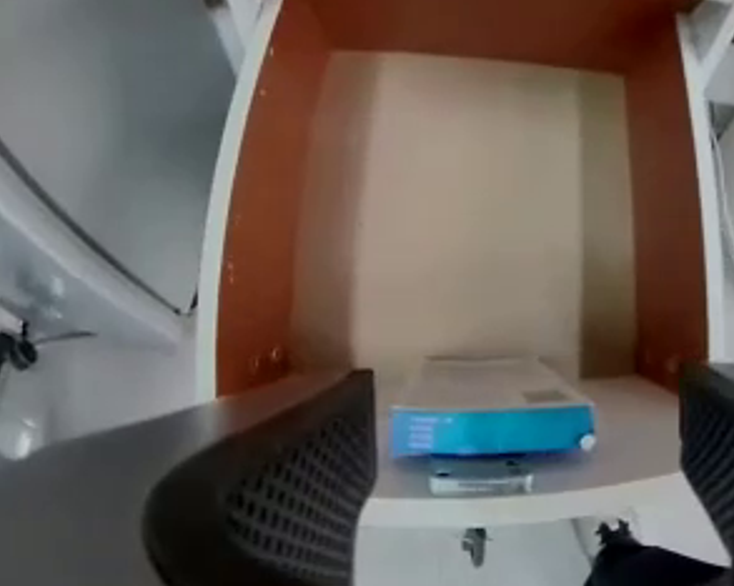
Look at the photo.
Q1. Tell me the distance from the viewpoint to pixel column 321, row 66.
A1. 29.7 cm

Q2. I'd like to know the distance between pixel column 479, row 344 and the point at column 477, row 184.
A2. 12.5 cm

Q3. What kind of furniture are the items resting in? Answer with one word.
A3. Shelf

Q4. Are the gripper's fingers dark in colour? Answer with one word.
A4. Yes

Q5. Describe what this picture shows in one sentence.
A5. A robot gripper with dark, textured fingers reaches toward an open compartment with reddish-brown sides, where a flat blue and white box lies near the front edge.

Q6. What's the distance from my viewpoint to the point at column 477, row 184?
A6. 28.1 cm

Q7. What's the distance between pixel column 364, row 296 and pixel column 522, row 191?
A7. 14.8 cm

